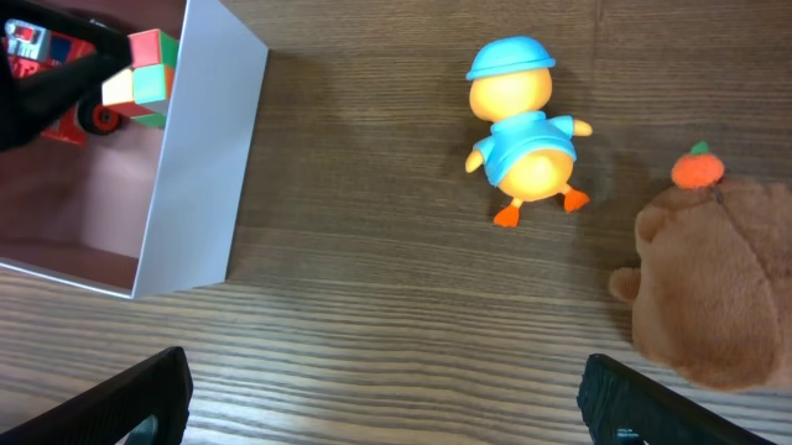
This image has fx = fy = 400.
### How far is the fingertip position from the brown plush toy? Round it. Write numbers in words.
Eighteen centimetres.

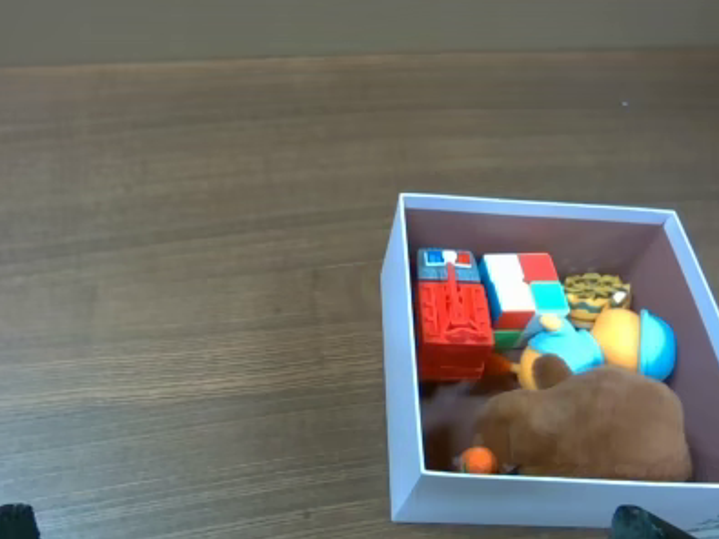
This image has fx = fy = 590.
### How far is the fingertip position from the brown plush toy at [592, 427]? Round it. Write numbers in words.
Twenty-six centimetres.

